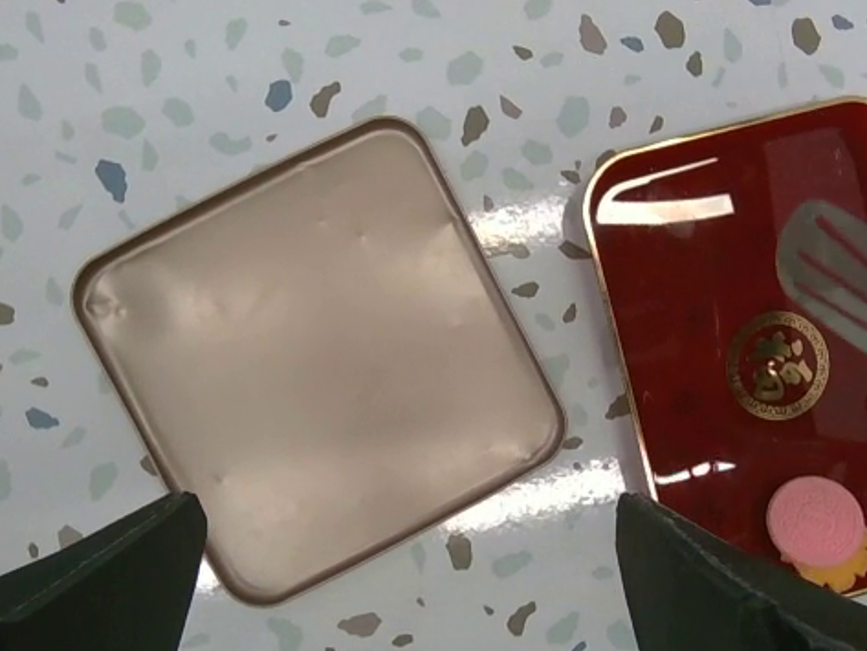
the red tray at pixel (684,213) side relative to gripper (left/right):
Right.
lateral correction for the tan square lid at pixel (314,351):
Left by 5.4 centimetres.
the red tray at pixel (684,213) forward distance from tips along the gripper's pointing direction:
22.1 centimetres.
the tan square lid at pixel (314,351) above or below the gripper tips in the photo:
Above.
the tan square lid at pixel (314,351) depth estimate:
34.6 centimetres.
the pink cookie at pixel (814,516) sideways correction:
Right by 19.0 centimetres.
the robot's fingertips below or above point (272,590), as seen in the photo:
Above.
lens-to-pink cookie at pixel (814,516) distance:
34.8 centimetres.
